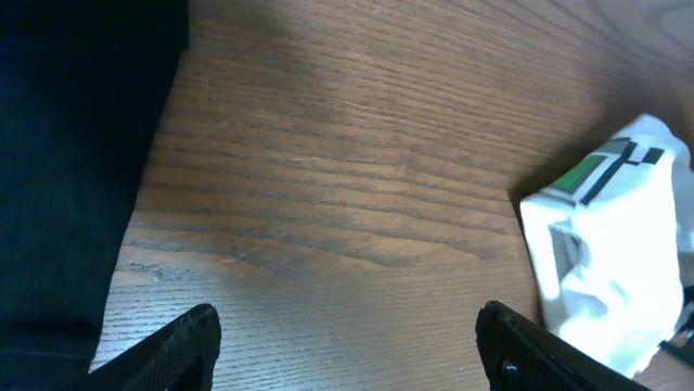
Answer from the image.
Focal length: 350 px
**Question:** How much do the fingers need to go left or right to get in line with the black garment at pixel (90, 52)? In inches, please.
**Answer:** Should be 4.9 inches to the left.

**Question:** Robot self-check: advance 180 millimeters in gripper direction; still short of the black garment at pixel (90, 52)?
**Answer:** no

